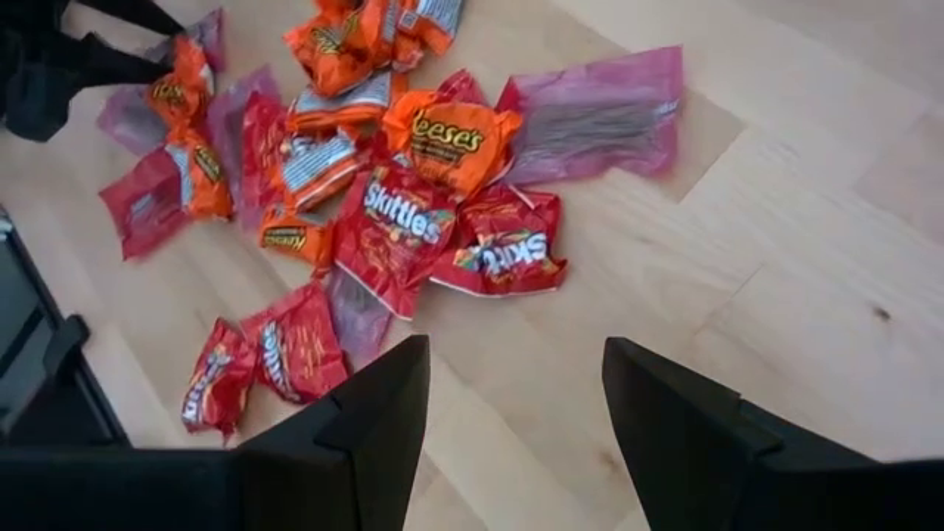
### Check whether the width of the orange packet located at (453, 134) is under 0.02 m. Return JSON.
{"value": false}

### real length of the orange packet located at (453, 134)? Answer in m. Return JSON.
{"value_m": 0.071}

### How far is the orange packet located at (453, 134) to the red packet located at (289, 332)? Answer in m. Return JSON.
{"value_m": 0.159}

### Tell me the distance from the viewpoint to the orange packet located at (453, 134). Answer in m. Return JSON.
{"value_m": 0.247}

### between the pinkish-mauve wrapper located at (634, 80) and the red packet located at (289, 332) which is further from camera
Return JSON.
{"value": "red packet"}

